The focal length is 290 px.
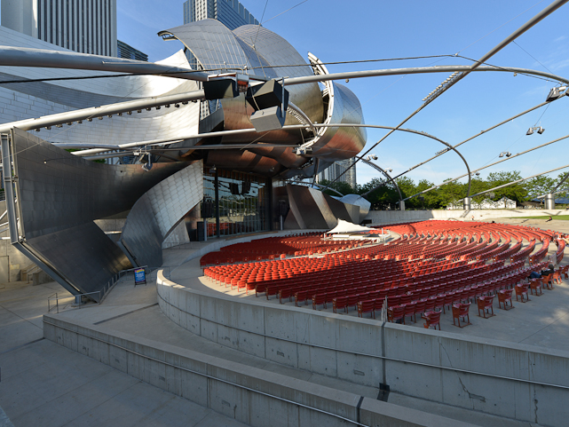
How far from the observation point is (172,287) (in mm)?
9802

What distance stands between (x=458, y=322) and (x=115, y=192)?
927 inches

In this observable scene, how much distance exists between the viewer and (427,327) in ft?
23.4

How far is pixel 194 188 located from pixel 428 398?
25.9 metres

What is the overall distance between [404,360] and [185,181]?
25291 mm

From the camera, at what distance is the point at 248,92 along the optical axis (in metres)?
7.06

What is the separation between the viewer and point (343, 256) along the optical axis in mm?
19544

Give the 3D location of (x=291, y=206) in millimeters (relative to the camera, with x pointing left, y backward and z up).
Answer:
(-1136, -45588, 1132)

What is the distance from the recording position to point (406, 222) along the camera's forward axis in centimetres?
5850

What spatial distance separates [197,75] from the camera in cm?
771

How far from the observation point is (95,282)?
14064 mm

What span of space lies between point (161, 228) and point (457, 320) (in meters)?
21.7

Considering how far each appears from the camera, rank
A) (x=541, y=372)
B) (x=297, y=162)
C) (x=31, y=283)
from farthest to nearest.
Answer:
1. (x=297, y=162)
2. (x=31, y=283)
3. (x=541, y=372)

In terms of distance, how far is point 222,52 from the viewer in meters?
24.8

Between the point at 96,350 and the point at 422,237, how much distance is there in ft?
92.0

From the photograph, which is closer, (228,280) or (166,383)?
(166,383)

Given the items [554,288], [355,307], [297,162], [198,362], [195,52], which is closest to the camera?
[198,362]

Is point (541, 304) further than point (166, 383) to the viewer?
Yes

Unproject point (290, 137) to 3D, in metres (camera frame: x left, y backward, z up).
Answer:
(-0.69, -31.41, 8.25)

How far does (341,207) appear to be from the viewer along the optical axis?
48.3m

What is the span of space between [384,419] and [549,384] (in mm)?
2852

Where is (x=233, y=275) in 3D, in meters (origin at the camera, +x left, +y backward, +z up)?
(2.31, -13.13, -2.79)

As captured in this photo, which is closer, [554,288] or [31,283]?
[554,288]
